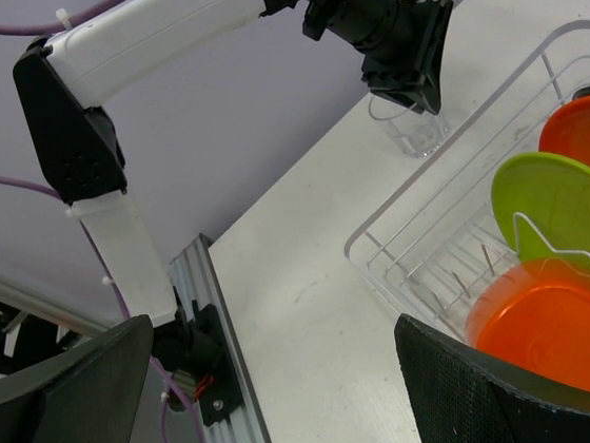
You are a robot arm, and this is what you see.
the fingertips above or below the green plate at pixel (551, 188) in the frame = below
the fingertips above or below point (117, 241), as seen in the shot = below
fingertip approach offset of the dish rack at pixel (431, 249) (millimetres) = 241
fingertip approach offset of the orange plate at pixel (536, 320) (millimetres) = 54
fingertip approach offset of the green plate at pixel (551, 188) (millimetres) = 164
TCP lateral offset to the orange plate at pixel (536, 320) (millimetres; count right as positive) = +166
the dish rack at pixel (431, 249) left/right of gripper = right
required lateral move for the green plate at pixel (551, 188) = right
